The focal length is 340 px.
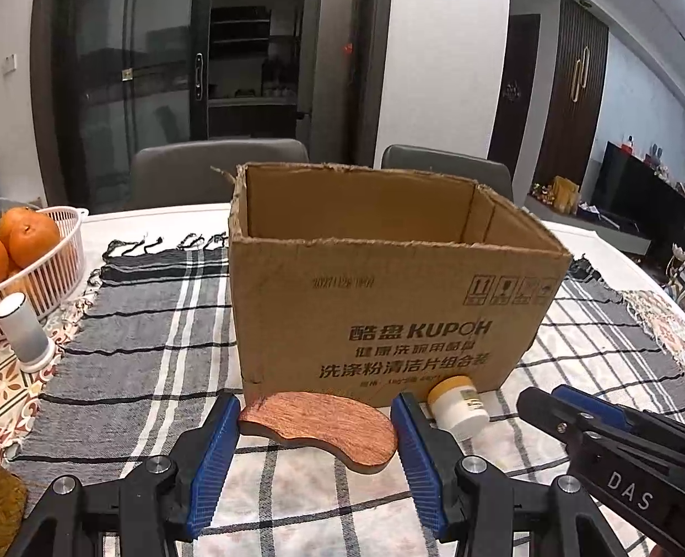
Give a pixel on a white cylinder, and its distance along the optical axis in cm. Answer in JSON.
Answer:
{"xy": [25, 337], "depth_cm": 21.2}

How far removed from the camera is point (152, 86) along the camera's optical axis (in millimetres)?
1133

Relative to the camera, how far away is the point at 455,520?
0.184 feet

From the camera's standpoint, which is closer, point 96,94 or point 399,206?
point 399,206

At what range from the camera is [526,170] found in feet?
8.513

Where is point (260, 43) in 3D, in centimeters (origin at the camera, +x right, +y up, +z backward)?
(-76.6, 243.7, -278.9)

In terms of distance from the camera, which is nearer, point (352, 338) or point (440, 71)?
point (352, 338)

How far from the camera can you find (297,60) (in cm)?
295.7

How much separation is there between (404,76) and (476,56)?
15.23 inches

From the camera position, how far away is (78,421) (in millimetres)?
197

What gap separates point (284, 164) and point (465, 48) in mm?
1468

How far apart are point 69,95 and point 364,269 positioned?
5.689 ft

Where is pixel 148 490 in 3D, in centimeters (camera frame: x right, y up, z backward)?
(-4.2, -4.6, -5.5)

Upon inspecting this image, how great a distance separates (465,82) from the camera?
4.273 ft

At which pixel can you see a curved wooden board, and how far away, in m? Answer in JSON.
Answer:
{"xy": [325, 428], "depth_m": 0.103}

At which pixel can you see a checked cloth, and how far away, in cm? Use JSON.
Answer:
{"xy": [143, 337], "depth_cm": 29.0}

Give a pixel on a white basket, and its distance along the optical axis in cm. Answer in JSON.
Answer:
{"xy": [44, 276], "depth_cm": 27.6}

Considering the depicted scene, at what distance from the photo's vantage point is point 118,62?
101.6cm

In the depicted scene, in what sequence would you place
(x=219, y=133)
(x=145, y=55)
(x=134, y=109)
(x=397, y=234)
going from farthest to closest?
1. (x=219, y=133)
2. (x=134, y=109)
3. (x=145, y=55)
4. (x=397, y=234)

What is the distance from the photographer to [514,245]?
0.274 metres

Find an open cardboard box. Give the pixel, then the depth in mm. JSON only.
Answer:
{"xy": [391, 293], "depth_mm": 189}

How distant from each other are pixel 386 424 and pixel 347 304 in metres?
0.090
